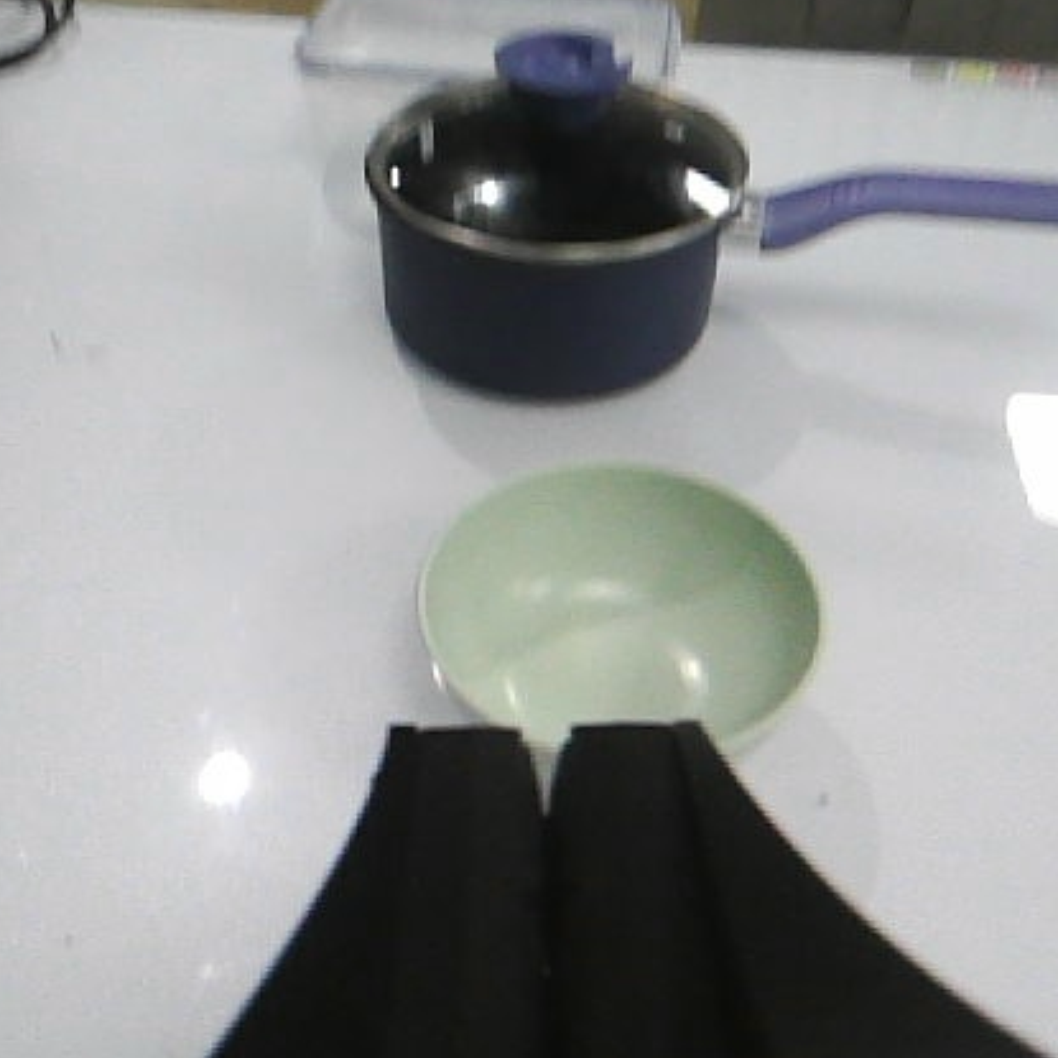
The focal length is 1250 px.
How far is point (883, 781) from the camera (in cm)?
43.6
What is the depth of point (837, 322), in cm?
63.4
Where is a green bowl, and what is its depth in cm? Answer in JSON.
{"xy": [590, 592], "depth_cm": 47.8}
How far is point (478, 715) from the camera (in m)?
0.39
